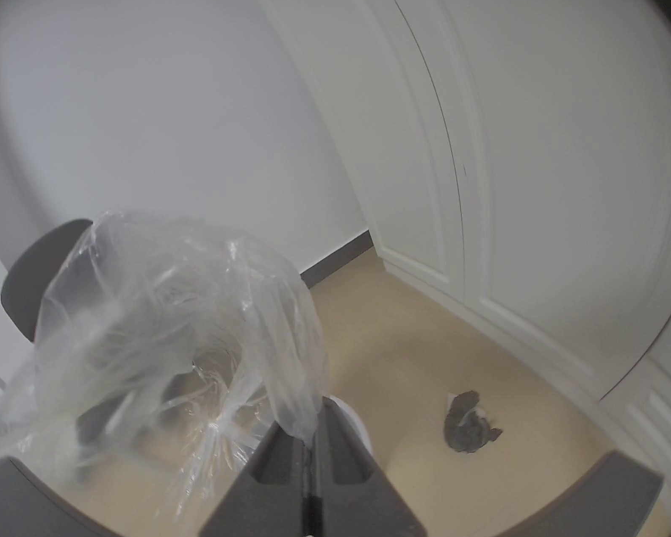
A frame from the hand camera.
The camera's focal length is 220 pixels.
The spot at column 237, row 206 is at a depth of 74.5cm.
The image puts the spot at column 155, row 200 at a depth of 59.3cm.
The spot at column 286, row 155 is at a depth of 76.4cm.
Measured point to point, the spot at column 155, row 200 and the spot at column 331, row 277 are 79.5cm apart.
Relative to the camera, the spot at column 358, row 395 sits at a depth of 53.4cm.
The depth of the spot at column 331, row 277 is 102.3cm.
